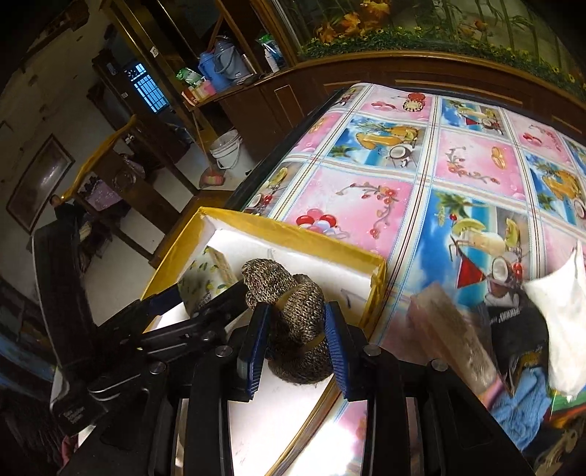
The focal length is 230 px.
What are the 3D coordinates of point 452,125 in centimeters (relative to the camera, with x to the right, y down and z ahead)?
(23.0, -18.5, 23.5)

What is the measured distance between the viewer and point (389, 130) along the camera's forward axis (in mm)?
270

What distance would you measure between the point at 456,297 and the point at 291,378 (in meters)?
0.131

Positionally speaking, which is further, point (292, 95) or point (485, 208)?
point (292, 95)

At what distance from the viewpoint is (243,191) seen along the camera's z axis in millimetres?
302

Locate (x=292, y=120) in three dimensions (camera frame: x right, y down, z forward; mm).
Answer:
(-25, -804, 1227)

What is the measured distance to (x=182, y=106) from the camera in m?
1.416

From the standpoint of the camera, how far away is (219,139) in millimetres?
1642

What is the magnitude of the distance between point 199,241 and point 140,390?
0.721ft

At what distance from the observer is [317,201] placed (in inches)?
9.41

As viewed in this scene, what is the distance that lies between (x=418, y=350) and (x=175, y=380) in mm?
146

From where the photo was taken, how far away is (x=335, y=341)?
0.090m

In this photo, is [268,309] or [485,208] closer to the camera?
[268,309]

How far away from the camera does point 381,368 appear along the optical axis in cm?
6.7

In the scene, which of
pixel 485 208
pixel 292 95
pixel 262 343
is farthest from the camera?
pixel 292 95

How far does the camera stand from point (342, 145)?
277 mm

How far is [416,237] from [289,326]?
0.132m

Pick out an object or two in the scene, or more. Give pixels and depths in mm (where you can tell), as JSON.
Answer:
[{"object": "pink tissue pack", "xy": [450, 330]}, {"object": "white bag", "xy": [560, 318]}, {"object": "picture tablecloth", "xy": [440, 157], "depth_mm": 213}]
